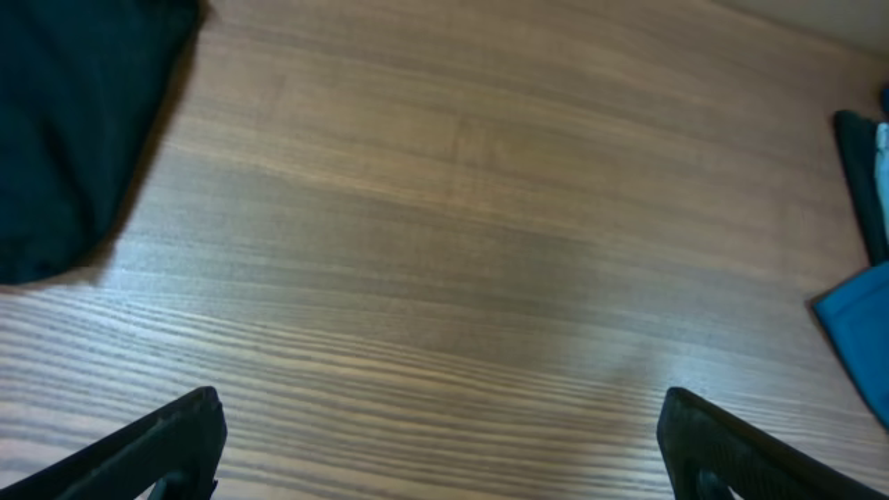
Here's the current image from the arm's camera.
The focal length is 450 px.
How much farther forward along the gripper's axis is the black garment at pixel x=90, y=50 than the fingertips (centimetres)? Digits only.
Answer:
29.8
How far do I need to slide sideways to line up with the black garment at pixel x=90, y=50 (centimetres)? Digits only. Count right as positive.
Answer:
-26.8
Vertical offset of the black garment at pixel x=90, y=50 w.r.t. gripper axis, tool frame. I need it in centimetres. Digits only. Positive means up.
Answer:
6.0
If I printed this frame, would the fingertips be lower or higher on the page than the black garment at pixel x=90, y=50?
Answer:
lower
